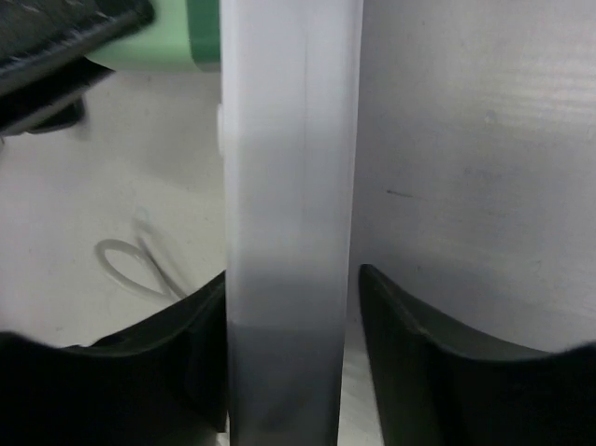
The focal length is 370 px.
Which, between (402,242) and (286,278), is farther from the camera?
(402,242)

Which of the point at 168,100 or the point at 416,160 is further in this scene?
the point at 168,100

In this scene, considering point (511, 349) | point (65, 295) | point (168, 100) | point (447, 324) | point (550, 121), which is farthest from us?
point (65, 295)

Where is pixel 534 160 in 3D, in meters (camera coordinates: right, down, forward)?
(0.075, -0.020, 0.114)

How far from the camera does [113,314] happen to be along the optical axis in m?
0.282

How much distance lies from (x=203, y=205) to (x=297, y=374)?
13.2cm

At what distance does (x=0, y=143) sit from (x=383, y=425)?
0.411m

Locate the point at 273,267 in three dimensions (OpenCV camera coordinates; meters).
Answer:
(-0.006, 0.010, 0.087)

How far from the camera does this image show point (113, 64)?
11.1 cm

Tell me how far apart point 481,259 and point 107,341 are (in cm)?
11.7

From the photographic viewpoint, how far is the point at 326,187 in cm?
8.4

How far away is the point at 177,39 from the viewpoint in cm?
10.4

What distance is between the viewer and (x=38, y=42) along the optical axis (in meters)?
0.095

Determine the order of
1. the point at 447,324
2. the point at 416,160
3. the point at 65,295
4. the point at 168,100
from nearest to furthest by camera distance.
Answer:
the point at 447,324 < the point at 416,160 < the point at 168,100 < the point at 65,295

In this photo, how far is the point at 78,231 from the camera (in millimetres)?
292

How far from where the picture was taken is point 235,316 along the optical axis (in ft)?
0.297

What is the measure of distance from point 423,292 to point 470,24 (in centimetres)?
9.5

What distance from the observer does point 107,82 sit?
0.776ft

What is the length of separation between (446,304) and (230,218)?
9.3cm

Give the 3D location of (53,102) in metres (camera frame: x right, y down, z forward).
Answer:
(-0.085, -0.042, 0.129)

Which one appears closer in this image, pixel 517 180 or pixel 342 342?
pixel 342 342

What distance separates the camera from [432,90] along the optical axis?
128 millimetres

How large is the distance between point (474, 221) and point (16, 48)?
144 millimetres
